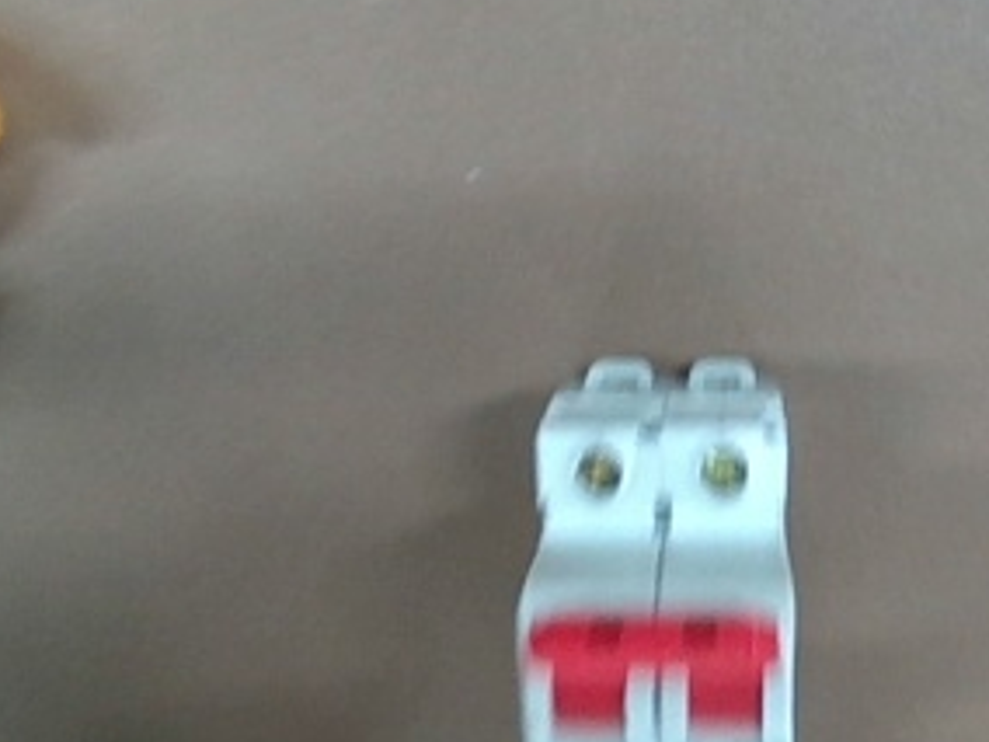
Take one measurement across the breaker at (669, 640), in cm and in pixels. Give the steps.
Real size ≈ 3.4 cm
Edge pixels: (520, 640), (792, 640)
Size in the image = 792 − 520 = 272 px
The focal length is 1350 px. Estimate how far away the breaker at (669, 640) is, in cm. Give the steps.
Distance = focal length × real size ÷ size in the image = 1350 × 3.4 ÷ 272 = 16.9 cm
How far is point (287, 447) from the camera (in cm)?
23.4
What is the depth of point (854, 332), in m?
0.228
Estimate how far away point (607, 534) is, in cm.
18.9
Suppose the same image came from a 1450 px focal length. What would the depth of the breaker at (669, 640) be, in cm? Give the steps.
Distance = focal length × real size ÷ size in the image = 1450 × 3.4 ÷ 272 = 18.1 cm
